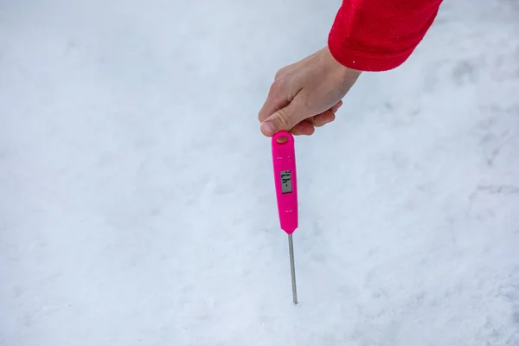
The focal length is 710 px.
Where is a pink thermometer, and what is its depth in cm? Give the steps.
Location: (285, 192)
Edge pixels: (282, 131), (294, 303)
Apparent span = sqrt((294 - 282)**2 + (303 - 131)**2) = 172 px
Actual span ~ 19.5 cm
Distance from the camera = focal length * actual span / apparent span = 710 * 19.5 / 172 = 80.5 cm
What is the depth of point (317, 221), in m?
0.961
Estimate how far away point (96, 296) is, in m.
0.935
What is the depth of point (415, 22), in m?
0.606
